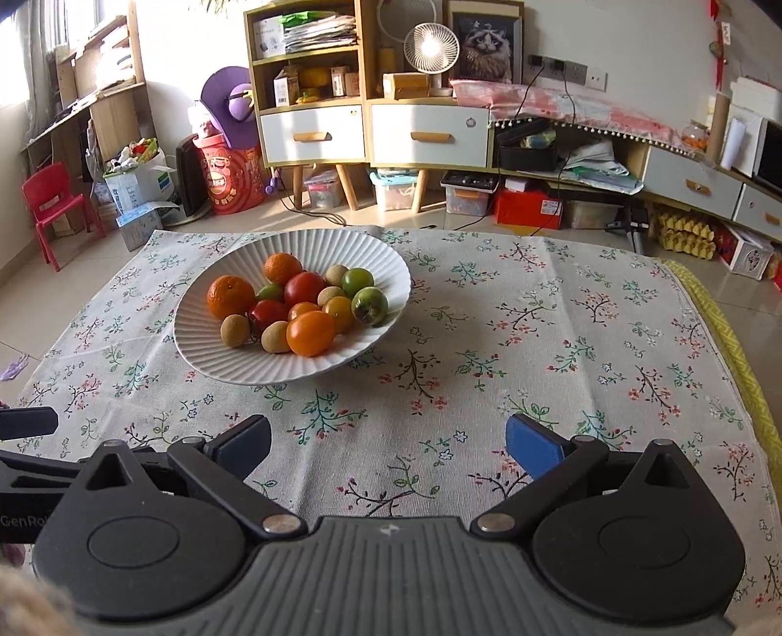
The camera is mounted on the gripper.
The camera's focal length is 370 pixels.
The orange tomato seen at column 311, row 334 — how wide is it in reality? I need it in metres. 0.04 metres
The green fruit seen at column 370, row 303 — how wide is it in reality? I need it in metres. 0.03 metres
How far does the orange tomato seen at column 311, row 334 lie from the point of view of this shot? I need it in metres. 0.25 metres
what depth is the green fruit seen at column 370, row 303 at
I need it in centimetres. 26 centimetres
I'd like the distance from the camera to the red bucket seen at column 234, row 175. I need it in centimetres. 123 centimetres
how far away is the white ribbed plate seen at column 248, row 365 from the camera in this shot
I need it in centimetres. 25 centimetres
